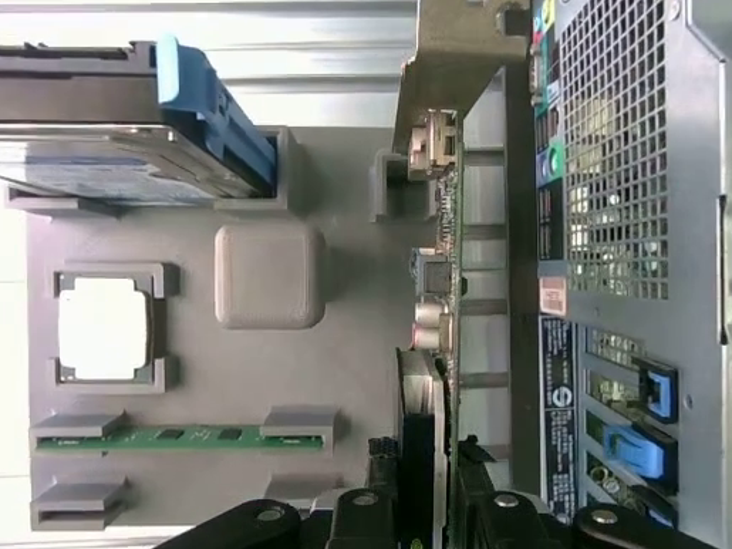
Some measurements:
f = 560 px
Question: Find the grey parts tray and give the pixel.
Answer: (329, 363)

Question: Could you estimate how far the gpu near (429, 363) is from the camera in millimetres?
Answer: 148 mm

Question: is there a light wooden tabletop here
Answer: no

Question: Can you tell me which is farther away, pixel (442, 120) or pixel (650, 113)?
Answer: pixel (650, 113)

